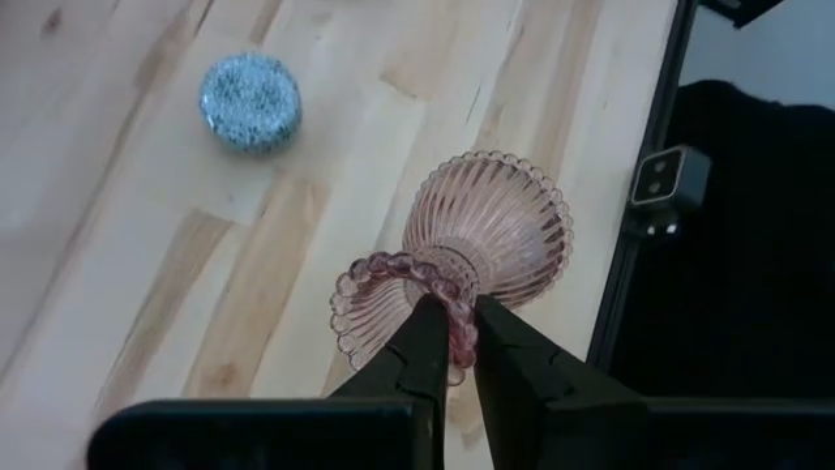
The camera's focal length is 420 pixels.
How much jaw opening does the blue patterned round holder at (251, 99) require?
69 millimeters
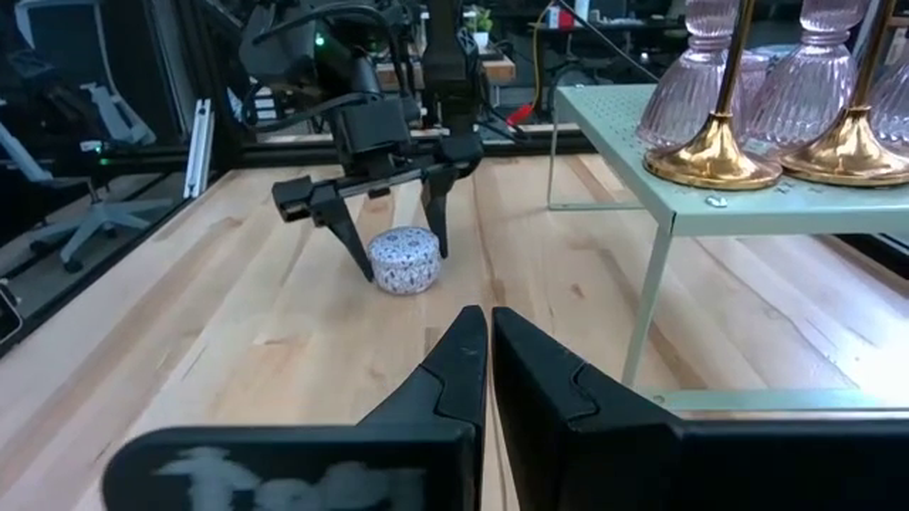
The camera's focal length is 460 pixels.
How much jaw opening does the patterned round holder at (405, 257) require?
56 millimeters
